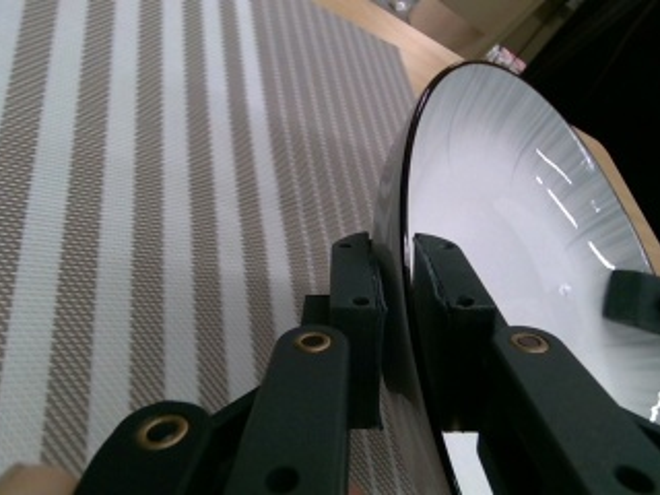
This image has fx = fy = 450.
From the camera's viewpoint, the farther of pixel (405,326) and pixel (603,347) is pixel (603,347).
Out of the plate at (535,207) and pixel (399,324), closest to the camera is pixel (399,324).
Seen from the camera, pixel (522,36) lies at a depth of 1860 millimeters.
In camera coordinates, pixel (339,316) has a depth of 79 millimeters.
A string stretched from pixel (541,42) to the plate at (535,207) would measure 2017 millimeters.
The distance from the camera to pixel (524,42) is 1886 millimeters.
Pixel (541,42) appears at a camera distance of 1839 millimeters.
